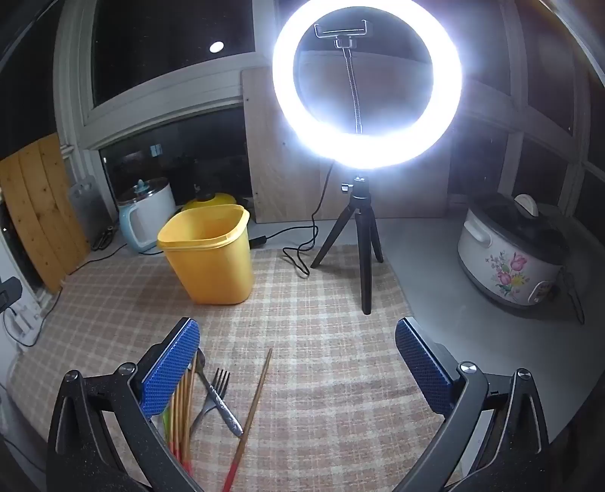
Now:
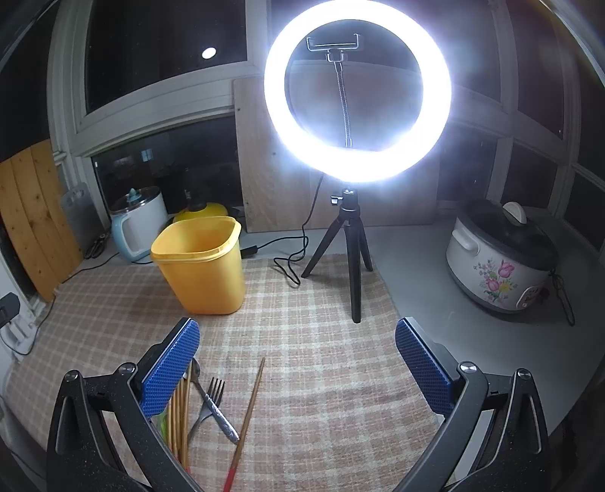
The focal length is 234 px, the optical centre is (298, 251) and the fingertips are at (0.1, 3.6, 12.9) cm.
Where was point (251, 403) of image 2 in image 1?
[257, 396]
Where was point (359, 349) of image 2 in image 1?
[369, 342]
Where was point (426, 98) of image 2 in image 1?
[436, 86]
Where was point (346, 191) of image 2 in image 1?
[357, 178]
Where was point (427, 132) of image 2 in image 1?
[437, 120]
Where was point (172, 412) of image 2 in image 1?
[175, 404]
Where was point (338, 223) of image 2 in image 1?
[348, 212]
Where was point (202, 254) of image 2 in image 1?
[209, 241]
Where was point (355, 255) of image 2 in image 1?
[366, 245]
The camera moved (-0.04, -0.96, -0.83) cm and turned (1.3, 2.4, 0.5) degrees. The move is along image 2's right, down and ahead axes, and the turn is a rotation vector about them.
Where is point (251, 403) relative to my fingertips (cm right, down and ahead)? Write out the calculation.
Match in image 1: (257, 396)
Lens distortion: too large to triangulate
Estimated depth ≈ 25.6 cm
Right of the camera ≈ -6.2 cm
Down from the camera ≈ 20.1 cm
Offset = (right, down, depth) - fingertips = (-6.2, 20.1, 25.6) - (0.1, 3.6, 12.9) = (-6.3, 16.5, 12.7) cm
Would the fingertips close on that exact spot? no
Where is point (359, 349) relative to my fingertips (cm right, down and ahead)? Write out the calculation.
Match in image 1: (369, 342)
Lens distortion: small
Corrected for the turn = (369, 342) rotated by (-1.3, -2.4, -0.5) degrees = (360, 346)
Shift in y = 346 - 349 = -3 px, too small to triangulate
Estimated depth ≈ 32.3 cm
Right of the camera ≈ 9.2 cm
Down from the camera ≈ 14.9 cm
Offset = (right, down, depth) - fingertips = (9.2, 14.9, 32.3) - (0.1, 3.6, 12.9) = (9.1, 11.3, 19.4) cm
Would the fingertips close on that exact spot? no
